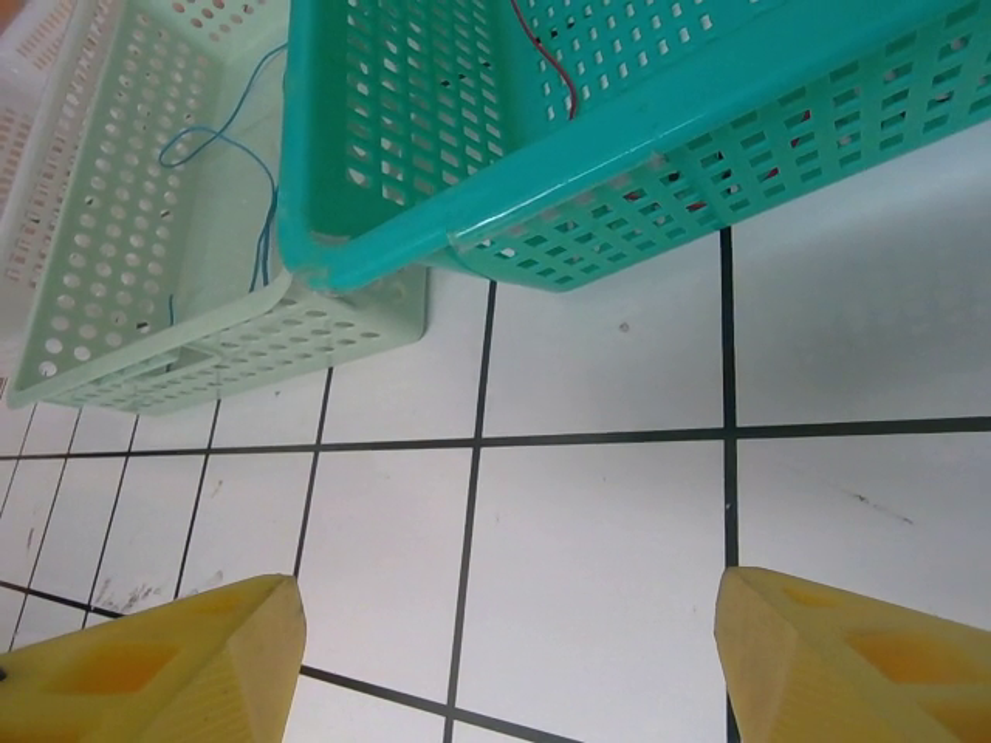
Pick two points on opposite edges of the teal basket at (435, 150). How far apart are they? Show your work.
True span ≈ 19.1 cm
Edges: (284, 145), (918, 145)
Apparent span = 918 − 284 = 634 px
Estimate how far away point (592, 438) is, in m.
0.22
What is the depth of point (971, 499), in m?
0.15
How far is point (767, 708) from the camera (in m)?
0.08
